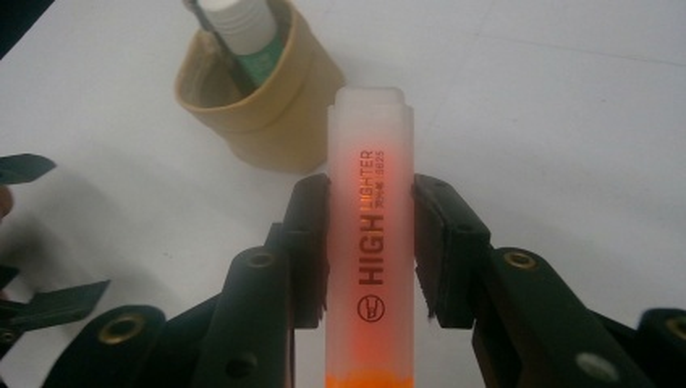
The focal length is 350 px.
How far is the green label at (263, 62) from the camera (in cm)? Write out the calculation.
Actual span ≈ 1.8 cm
Endpoints: (246, 71), (278, 55)
Apparent span = √((278 - 246)² + (71 - 55)²) = 36 px
Distance from the camera = focal length × actual span / apparent span = 350 × 1.8 / 36 = 17.5 cm
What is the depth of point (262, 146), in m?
0.19
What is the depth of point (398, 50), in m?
0.24
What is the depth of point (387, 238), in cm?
8.8
